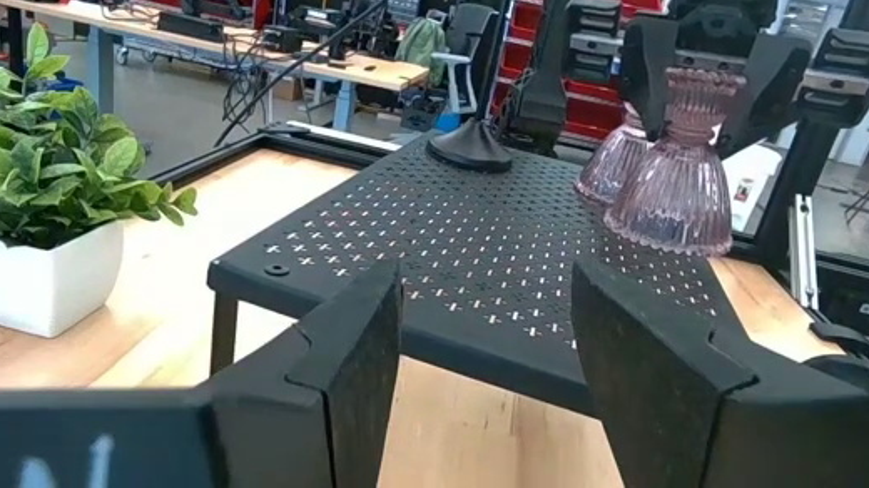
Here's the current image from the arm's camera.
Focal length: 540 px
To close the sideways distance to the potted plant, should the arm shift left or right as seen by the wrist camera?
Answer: left
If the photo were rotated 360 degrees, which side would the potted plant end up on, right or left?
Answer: left
